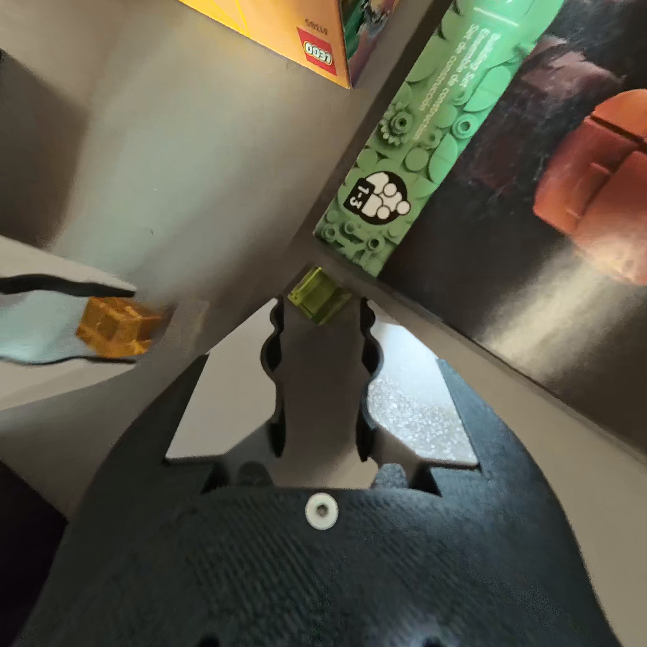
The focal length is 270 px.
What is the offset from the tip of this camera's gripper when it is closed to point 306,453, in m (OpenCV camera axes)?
(-0.012, 0.104, 0.034)

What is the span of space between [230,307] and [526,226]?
6.49 inches

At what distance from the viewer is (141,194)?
0.626 feet

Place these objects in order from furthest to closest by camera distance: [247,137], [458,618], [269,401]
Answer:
[247,137] → [269,401] → [458,618]

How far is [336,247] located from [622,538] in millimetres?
224

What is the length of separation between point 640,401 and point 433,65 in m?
0.135

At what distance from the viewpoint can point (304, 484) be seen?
19.0 centimetres

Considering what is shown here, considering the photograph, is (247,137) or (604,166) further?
(247,137)

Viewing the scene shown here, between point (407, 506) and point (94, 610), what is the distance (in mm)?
50

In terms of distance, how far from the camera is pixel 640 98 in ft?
0.268

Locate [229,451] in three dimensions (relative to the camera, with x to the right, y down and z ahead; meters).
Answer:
(-0.022, 0.030, 0.064)

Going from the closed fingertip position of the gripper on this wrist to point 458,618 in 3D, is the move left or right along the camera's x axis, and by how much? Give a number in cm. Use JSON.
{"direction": "right", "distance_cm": 1.9}

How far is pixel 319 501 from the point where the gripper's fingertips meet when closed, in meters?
0.112

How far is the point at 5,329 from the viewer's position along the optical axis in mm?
232

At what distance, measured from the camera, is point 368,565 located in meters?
0.043

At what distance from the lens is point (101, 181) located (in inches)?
7.73

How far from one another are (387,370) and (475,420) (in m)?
0.027

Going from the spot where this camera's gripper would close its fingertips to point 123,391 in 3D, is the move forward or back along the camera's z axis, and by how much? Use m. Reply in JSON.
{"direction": "forward", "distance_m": 0.061}

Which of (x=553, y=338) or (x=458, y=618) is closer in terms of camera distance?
(x=458, y=618)

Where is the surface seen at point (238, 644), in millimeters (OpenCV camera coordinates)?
(-12, 43, 37)

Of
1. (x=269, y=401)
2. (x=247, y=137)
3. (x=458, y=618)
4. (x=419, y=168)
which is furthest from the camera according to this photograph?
(x=247, y=137)

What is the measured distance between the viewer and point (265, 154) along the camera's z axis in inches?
6.69

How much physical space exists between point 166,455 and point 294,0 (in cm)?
18.0

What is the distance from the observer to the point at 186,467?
0.199ft

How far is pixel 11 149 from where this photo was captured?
20.9 centimetres

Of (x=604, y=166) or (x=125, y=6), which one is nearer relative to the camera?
(x=604, y=166)

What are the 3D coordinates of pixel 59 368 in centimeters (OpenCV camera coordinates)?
(-11.7, 2.0, 12.0)
